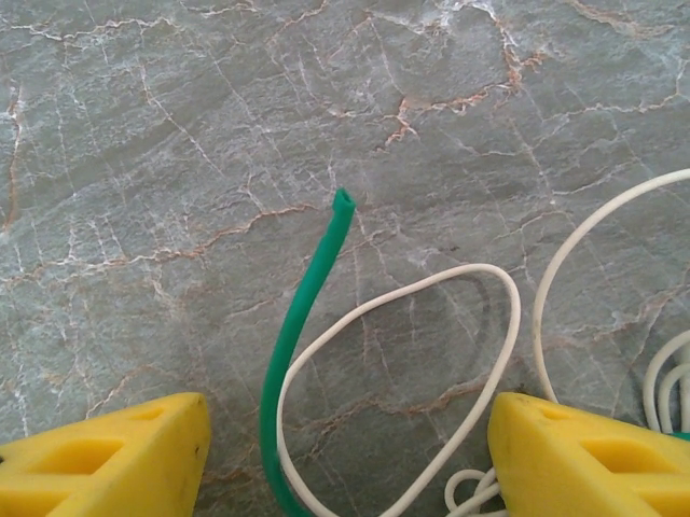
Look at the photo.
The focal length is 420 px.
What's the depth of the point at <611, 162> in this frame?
The depth is 0.102 m.
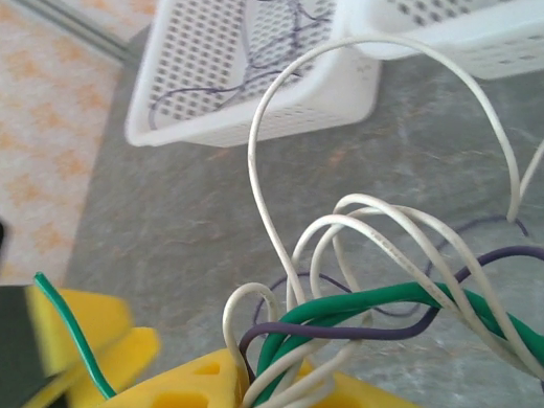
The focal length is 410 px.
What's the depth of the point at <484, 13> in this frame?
The depth is 0.181 m.
